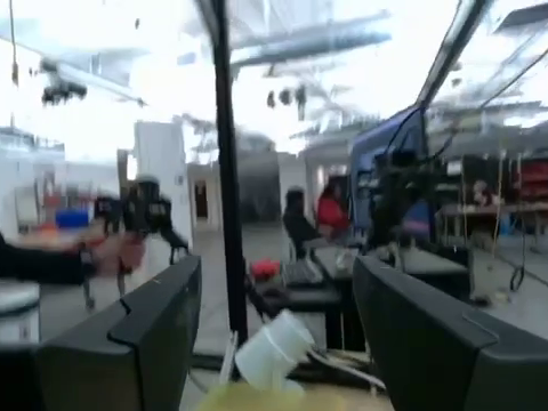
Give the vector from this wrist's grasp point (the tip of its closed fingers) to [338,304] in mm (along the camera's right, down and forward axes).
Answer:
(218, 322, 1191)

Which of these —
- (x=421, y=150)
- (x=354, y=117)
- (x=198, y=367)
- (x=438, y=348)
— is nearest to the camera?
(x=438, y=348)

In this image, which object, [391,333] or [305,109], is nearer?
[391,333]

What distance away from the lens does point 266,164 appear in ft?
16.452

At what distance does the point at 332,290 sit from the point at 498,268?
4.124m

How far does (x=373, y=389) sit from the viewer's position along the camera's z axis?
2.637ft

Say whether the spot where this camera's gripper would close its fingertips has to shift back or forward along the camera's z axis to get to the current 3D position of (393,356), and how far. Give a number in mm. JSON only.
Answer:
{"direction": "back", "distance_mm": 25}

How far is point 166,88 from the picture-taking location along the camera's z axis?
13.838 feet

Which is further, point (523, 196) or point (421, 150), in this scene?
point (523, 196)

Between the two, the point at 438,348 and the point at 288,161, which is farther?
the point at 288,161

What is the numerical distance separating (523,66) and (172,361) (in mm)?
5582

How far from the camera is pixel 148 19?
3.542 m

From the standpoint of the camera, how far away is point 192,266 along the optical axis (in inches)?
3.71

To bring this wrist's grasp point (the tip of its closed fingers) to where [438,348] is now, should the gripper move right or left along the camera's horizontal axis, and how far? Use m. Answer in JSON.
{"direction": "right", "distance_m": 0.028}

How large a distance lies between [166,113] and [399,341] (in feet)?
15.682

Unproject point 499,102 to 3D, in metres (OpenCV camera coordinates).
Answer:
(2.770, -1.277, 4.800)

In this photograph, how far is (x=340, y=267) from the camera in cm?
133.8

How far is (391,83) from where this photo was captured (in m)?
4.933

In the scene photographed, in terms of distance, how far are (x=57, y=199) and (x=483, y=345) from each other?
4723mm

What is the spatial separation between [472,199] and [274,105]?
2825mm

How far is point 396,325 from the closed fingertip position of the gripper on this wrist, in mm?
38

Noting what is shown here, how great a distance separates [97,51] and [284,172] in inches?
104.56

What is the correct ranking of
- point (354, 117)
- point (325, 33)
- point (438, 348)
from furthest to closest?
1. point (354, 117)
2. point (325, 33)
3. point (438, 348)

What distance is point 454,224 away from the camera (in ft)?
16.556

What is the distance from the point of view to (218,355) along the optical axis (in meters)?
0.957

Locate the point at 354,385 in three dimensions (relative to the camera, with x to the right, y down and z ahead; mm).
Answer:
(175, 396, 828)

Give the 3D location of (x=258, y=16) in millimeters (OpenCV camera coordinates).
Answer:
(-156, -1839, 3598)
